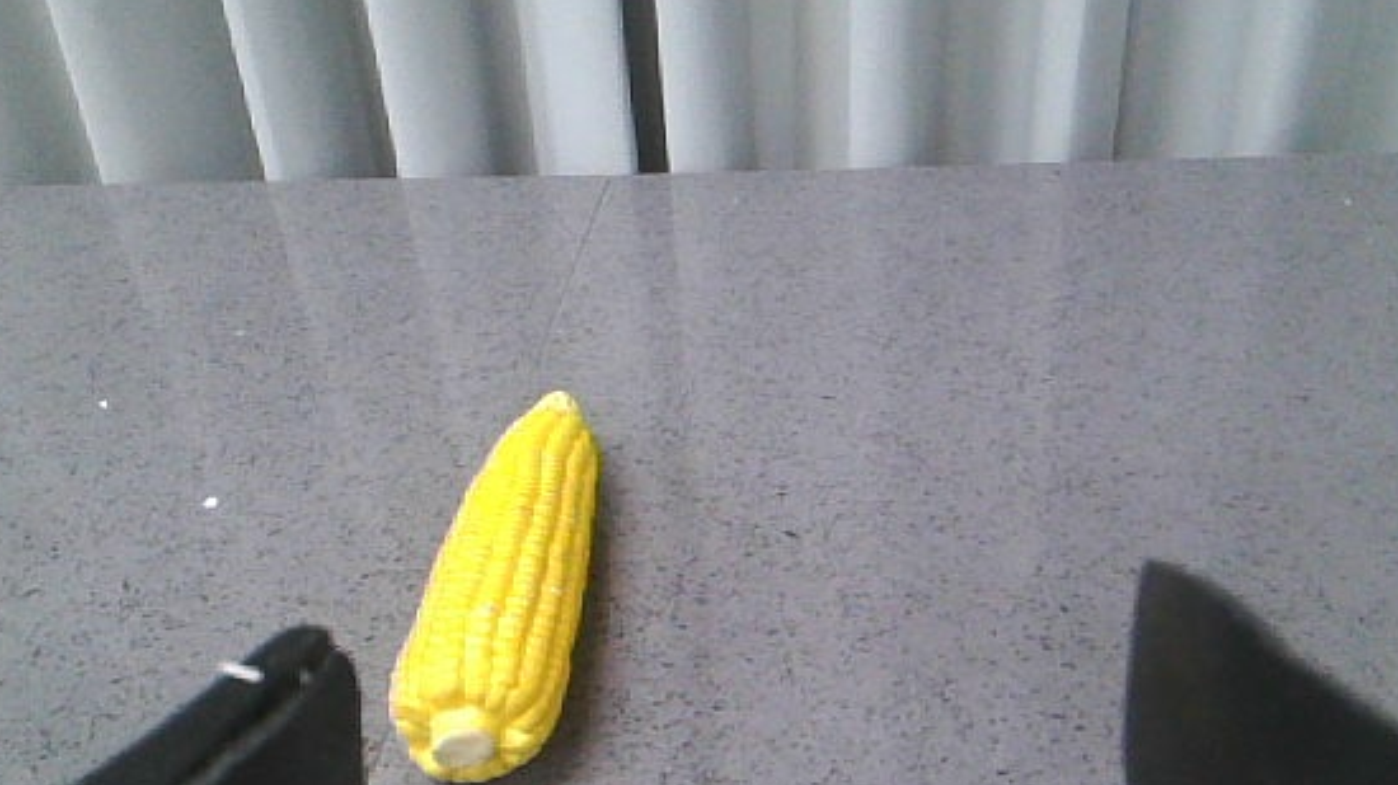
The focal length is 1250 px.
> How wide does the hand have to open to take the corn, in centimeters?
Best guess: 4.8cm.
> The corn is how far from the camera, in centimeters?
The camera is 35.0cm from the corn.
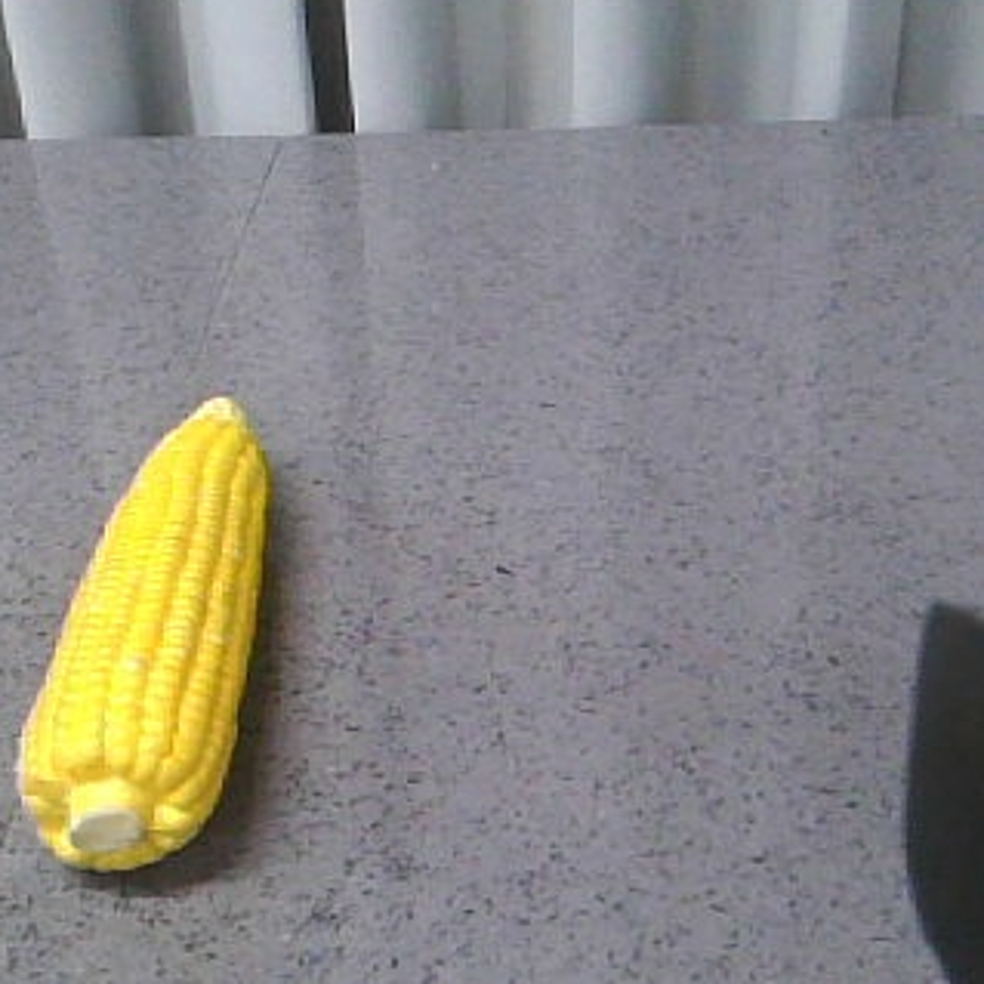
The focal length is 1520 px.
> The corn is how far from the camera, in centimeters?
The camera is 35.1cm from the corn.
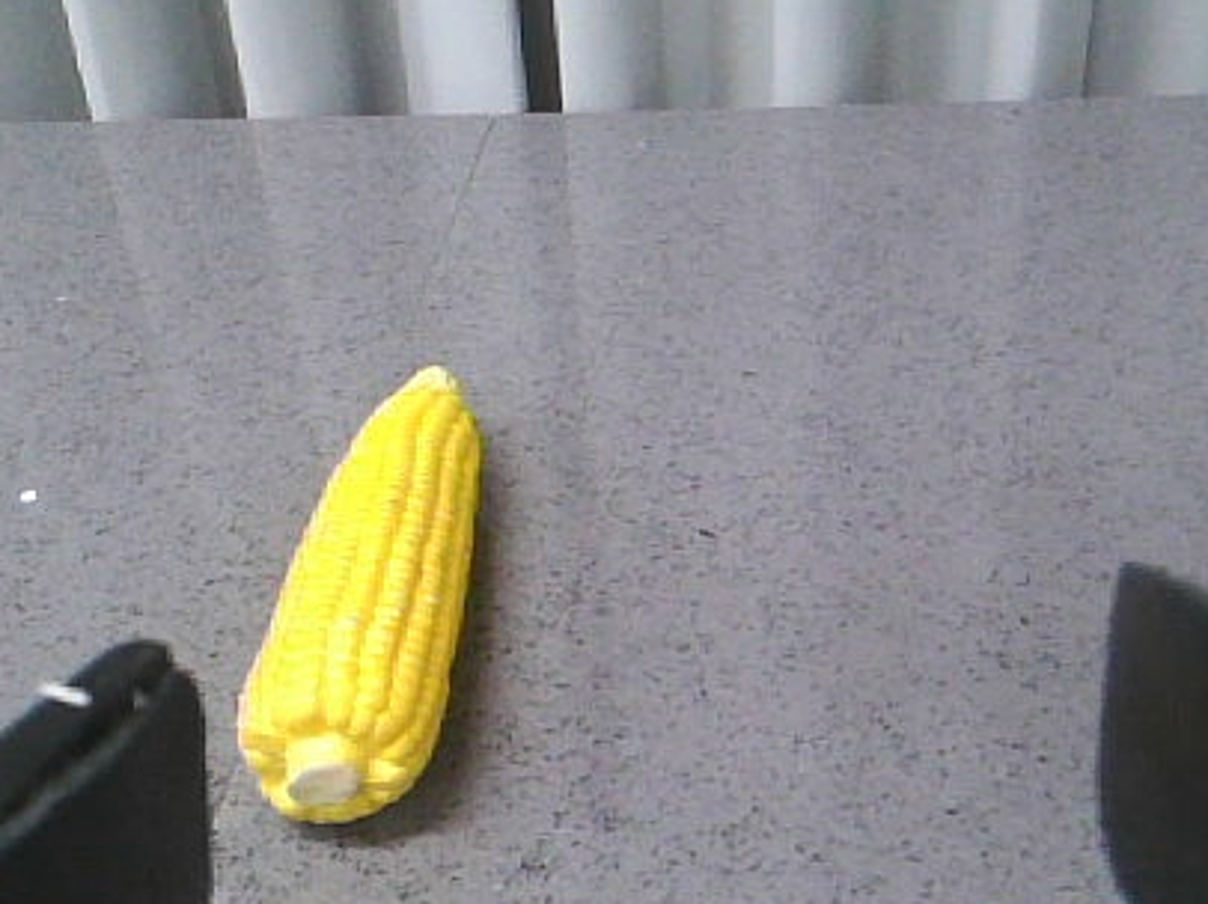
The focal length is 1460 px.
> The corn is how far from the camera, in centimeters?
The camera is 34.9cm from the corn.
